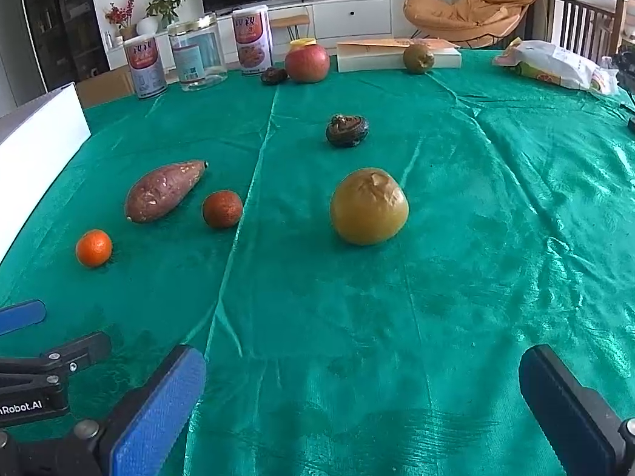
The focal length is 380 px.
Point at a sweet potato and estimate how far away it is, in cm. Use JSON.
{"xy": [157, 193], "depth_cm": 27.8}
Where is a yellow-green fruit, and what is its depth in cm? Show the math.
Location: (369, 207)
Edges: (334, 227), (400, 187)
Span in the image = sqrt((400 - 334)^2 + (227 - 187)^2) = 77 px
Actual span ≈ 5.0 cm
Distance = focal length * actual span / span in the image = 380 * 5.0 / 77 = 24.7 cm
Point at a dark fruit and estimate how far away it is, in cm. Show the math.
Location: (346, 130)
Edges: (326, 130), (367, 132)
Span in the image = sqrt((367 - 326)^2 + (132 - 130)^2) = 41 px
Actual span ≈ 4.0 cm
Distance = focal length * actual span / span in the image = 380 * 4.0 / 41 = 37.1 cm
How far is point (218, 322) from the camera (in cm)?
21.3
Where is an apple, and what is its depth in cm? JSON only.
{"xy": [309, 62], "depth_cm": 49.8}
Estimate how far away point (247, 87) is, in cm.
54.3
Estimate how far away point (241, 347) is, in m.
0.200
